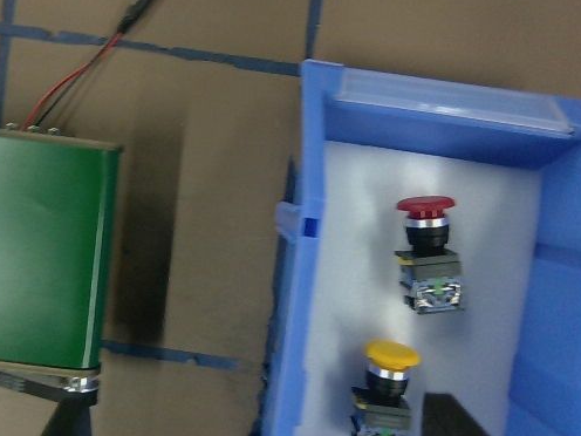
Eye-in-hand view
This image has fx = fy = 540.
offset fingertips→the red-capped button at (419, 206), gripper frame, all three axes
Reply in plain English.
You'd move 14.4 centimeters right, 3.3 centimeters up and 26.0 centimeters forward.
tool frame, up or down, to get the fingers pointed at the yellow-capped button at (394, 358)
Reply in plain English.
To aim directly at the yellow-capped button at (394, 358), the end effector must shift, in its own frame, down.
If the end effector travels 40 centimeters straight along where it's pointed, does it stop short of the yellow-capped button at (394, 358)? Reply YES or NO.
NO
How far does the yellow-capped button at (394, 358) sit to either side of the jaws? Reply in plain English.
Something like 12.6 centimeters right.
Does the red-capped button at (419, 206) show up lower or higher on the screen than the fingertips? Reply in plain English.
The red-capped button at (419, 206) is higher in the frame.
